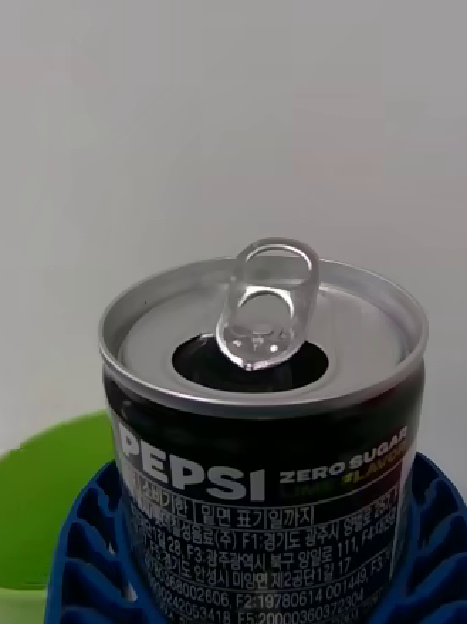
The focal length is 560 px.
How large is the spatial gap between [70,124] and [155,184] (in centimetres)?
8.0

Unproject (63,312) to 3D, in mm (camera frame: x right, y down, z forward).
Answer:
(-135, -1, 453)

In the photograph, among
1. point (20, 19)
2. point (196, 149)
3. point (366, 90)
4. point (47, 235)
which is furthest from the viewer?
point (47, 235)

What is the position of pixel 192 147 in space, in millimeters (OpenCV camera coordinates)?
(-24, -96, 320)

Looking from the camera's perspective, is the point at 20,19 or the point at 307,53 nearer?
the point at 307,53

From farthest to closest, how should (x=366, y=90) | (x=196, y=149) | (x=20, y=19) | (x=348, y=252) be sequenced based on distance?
(x=20, y=19), (x=196, y=149), (x=348, y=252), (x=366, y=90)

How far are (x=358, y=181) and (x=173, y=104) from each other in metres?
0.120

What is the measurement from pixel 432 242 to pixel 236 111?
0.125 meters

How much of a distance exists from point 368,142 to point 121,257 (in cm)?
19.6

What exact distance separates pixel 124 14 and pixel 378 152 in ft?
0.566

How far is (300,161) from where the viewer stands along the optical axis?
284mm

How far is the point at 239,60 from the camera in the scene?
282mm

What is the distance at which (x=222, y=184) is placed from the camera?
31.8cm

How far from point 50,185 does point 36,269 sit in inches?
3.10

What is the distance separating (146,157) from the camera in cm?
34.3

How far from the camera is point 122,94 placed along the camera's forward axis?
336 millimetres

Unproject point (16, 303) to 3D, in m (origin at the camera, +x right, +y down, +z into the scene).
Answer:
(-0.186, -0.008, 0.488)

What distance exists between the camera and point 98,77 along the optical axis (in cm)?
34.1

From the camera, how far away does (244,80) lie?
285mm

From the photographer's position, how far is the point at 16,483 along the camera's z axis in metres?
0.390

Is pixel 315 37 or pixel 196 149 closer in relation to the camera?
pixel 315 37

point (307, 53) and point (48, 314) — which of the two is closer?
point (307, 53)

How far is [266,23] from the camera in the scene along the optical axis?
10.49 inches
